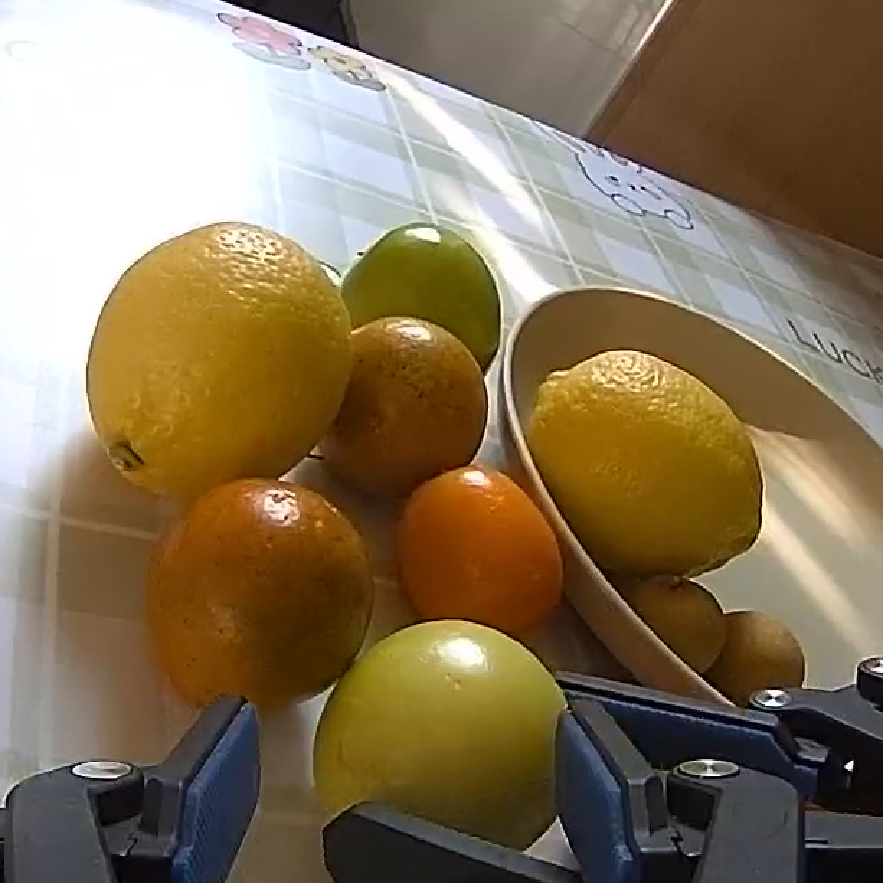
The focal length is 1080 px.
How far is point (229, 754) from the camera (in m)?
0.121
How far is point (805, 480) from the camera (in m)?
0.373
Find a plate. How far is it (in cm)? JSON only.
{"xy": [853, 558], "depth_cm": 34.9}
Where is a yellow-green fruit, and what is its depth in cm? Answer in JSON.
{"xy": [221, 349], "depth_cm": 20.1}
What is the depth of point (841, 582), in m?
0.335
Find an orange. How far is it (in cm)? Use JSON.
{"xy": [477, 550], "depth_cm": 22.6}
